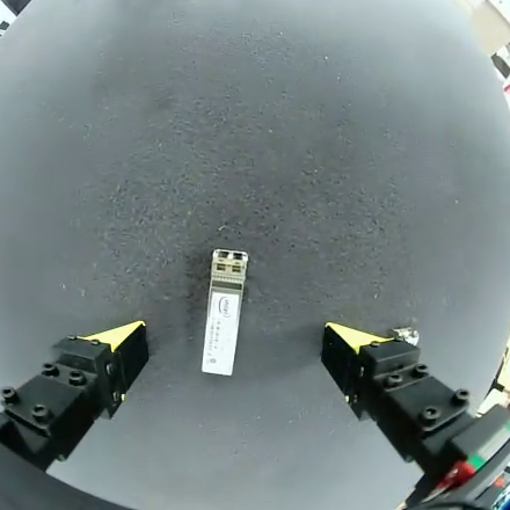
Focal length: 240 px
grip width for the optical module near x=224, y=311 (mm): 13
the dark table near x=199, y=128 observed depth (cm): 10.6
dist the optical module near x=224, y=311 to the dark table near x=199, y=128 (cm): 8.3
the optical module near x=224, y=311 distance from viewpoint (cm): 9.5
